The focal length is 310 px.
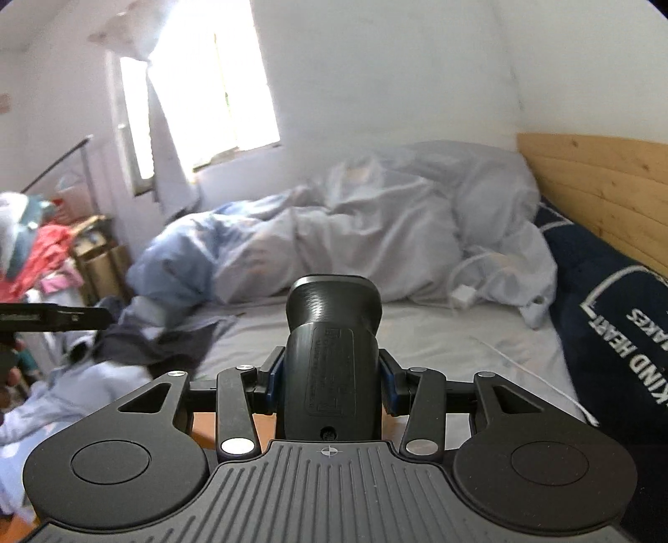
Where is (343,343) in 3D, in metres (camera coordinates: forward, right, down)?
(0.106, 0.004, 0.021)

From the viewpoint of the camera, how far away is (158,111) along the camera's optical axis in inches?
45.78

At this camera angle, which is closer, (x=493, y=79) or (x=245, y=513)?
(x=245, y=513)

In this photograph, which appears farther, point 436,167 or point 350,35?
point 350,35

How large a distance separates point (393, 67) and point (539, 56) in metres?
0.615

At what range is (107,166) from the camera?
138.7cm

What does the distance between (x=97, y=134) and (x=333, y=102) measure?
1.378m

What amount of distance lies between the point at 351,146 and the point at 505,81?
0.774 metres

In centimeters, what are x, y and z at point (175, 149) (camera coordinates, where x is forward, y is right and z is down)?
(123.8, -72.3, -61.1)

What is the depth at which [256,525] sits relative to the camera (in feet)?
0.121

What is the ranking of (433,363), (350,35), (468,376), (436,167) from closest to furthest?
(468,376)
(433,363)
(436,167)
(350,35)

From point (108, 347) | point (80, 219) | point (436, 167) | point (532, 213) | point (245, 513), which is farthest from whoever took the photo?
point (80, 219)

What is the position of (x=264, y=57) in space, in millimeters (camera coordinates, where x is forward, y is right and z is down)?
(1128, -305, -1004)

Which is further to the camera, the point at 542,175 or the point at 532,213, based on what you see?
the point at 542,175

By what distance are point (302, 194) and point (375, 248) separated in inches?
19.79

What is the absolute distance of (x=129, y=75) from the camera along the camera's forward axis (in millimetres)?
1178

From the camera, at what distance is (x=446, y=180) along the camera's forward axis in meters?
0.927

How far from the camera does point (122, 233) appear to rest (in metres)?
1.554

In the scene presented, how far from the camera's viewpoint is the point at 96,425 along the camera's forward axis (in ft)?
0.172

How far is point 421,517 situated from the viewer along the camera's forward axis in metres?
0.039

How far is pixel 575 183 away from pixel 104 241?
85.95 inches

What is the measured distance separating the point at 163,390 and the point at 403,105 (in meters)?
1.355

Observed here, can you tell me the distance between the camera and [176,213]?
133.0 centimetres
